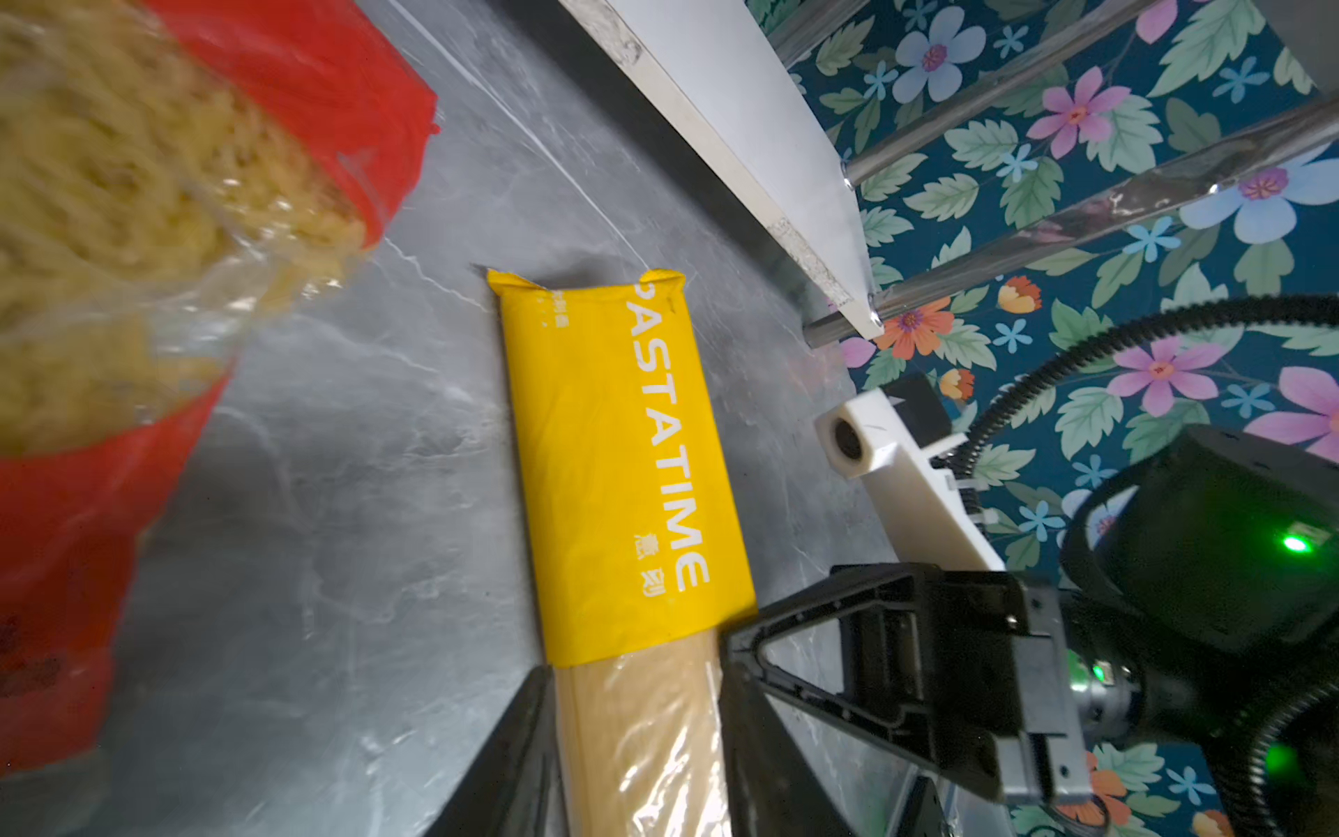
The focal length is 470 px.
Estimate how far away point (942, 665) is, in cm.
17.3
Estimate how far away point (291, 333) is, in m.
0.15
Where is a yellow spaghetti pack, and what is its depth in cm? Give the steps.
Position in the image: (630, 503)
Edge pixels: (598, 287), (653, 645)
Apparent span = √((653 − 598)² + (645 − 287)²) = 362 px
Real span ≈ 14.3 cm
Depth = focal length × real span ÷ apparent span = 470 × 14.3 ÷ 362 = 18.6 cm
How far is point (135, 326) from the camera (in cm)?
9.7
